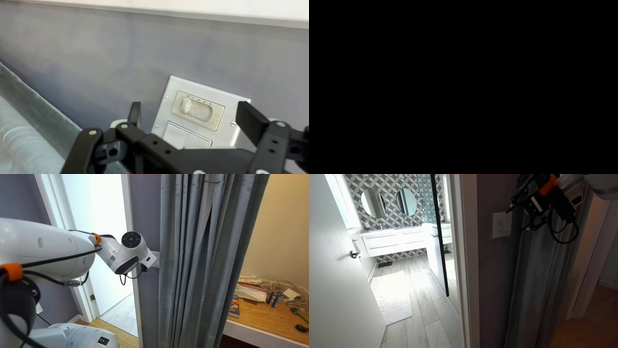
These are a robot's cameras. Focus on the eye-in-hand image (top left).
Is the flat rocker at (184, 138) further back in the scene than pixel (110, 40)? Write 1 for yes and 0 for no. 0
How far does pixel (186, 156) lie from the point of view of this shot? About 8.0 cm.
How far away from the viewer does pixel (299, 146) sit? About 11.1 cm.
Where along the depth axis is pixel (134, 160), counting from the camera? About 9.9 cm.
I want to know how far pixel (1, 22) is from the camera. About 69.2 cm.
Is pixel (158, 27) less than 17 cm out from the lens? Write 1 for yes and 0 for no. 0
